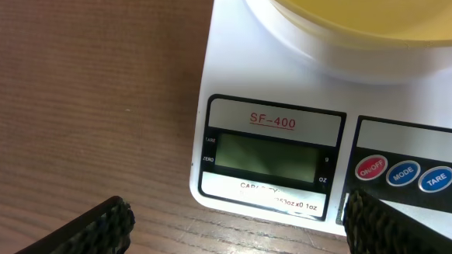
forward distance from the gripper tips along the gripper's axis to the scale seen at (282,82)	4.9 centimetres
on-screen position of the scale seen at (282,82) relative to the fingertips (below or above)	above
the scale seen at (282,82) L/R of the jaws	right
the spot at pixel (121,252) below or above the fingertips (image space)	below
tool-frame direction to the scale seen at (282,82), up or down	up
